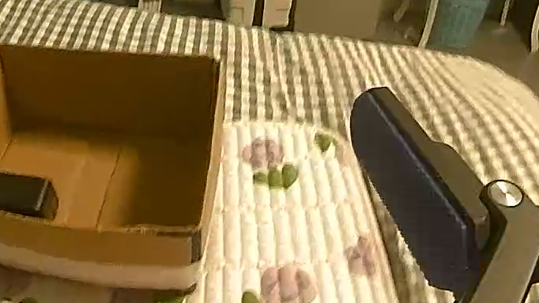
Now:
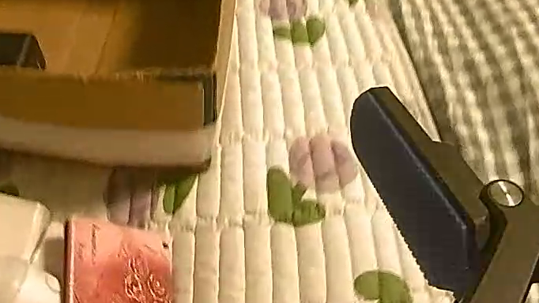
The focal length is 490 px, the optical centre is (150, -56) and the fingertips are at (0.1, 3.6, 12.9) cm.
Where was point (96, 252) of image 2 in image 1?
out of view
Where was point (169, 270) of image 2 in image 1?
out of view
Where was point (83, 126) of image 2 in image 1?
[91, 260]
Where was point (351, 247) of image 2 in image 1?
out of view
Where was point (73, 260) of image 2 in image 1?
out of view
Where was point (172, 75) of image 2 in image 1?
[167, 231]
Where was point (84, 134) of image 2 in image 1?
[92, 265]
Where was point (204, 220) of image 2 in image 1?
out of view
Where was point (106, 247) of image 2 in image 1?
out of view
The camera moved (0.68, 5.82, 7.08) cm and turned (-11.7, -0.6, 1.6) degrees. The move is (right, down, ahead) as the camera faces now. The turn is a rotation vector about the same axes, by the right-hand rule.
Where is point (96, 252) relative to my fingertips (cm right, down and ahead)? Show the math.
In image 1: out of view, so can't triangulate
Estimated depth ≈ 22.0 cm
Right of the camera ≈ -2.9 cm
Down from the camera ≈ 16.3 cm
Offset = (right, down, depth) − fingertips = (-2.9, 16.3, 22.0) − (0.1, 3.6, 12.9) = (-3.0, 12.7, 9.1) cm
Between the fingers? no
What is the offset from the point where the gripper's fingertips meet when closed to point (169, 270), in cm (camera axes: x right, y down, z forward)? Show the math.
In image 1: out of view, so can't triangulate
Estimated depth ≈ 23.1 cm
Right of the camera ≈ 1.1 cm
Down from the camera ≈ 18.4 cm
Offset = (right, down, depth) − fingertips = (1.1, 18.4, 23.1) − (0.1, 3.6, 12.9) = (1.0, 14.8, 10.2) cm
Between the fingers? no
